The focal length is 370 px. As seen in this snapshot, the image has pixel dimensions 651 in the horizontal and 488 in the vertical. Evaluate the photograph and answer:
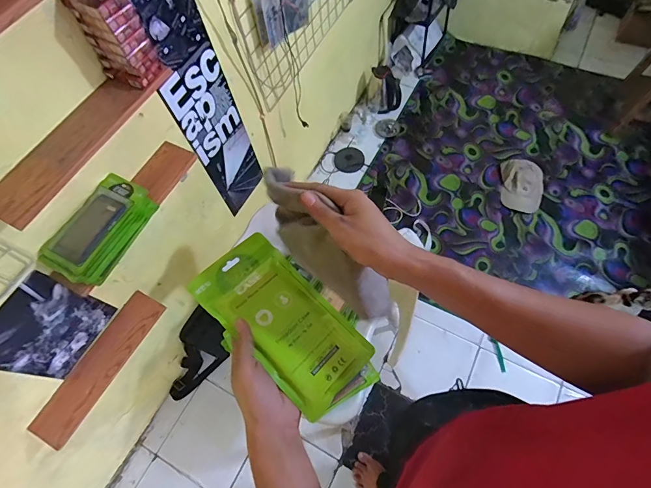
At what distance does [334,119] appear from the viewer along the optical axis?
182.9 cm

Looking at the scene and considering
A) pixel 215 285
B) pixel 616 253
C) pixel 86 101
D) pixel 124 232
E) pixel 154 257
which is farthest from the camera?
pixel 616 253

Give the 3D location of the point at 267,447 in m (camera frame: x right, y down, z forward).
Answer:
(-0.058, 0.202, 0.367)

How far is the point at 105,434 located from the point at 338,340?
1.152m

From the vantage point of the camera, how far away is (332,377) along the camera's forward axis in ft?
1.361

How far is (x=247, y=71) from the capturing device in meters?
1.079

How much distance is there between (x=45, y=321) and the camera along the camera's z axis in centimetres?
81.1

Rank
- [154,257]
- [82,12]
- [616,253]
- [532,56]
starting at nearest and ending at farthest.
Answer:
[82,12] < [154,257] < [616,253] < [532,56]

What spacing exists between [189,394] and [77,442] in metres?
0.431

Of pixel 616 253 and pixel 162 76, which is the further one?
pixel 616 253

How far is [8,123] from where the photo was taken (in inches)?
24.59

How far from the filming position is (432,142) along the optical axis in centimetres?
185.7

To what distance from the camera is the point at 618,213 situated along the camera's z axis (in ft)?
5.490

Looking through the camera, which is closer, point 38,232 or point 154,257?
point 38,232

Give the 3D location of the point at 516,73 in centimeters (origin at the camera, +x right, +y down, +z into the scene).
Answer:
(104.8, -93.4, 202.8)

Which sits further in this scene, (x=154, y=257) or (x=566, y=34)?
(x=566, y=34)

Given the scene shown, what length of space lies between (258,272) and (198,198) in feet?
2.476

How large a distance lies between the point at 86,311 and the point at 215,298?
0.658 m

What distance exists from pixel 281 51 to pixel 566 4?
1676 mm

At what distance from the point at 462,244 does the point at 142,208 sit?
1.295 meters

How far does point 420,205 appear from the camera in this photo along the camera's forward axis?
1.686 m

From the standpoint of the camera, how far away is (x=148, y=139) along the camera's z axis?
0.867 m

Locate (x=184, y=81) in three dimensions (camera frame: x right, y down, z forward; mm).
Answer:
(-338, -391, 888)
